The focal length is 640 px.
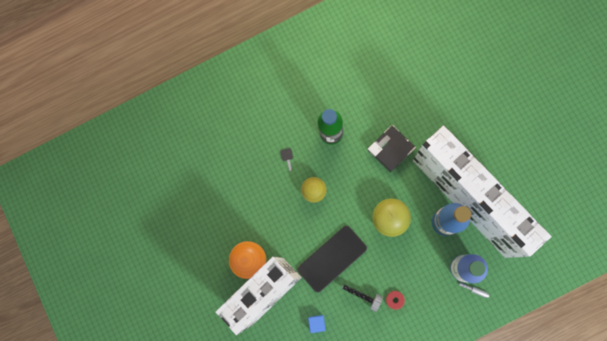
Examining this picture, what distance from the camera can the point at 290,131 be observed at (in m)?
1.48

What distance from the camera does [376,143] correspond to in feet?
4.70

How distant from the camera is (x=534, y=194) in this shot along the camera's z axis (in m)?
1.42

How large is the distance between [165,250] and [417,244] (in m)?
0.57

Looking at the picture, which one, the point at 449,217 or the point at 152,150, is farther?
the point at 152,150

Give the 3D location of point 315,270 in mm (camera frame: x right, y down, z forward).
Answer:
(26, 224, 1420)

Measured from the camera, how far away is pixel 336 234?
4.687ft

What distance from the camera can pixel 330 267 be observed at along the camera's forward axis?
1.42 m

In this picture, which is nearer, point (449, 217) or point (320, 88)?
point (449, 217)

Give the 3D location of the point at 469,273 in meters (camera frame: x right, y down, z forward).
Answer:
(0.331, 0.205, 1.271)

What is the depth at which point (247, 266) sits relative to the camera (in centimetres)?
136.7

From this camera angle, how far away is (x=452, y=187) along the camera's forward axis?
131.6 cm

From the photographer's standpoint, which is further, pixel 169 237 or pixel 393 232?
pixel 169 237

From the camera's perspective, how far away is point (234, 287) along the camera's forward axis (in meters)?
1.44

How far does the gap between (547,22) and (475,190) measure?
509mm

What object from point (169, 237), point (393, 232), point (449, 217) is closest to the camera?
point (449, 217)

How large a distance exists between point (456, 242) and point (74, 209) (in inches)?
34.72

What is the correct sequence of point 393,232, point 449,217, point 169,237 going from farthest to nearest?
point 169,237, point 393,232, point 449,217

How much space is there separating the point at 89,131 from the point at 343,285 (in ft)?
2.29

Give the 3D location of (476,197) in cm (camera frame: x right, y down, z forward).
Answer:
(33.4, 5.2, 122.9)

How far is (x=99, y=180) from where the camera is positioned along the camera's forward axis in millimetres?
1495

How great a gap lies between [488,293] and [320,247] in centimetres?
37.9

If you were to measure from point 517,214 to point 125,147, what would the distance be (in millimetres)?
887
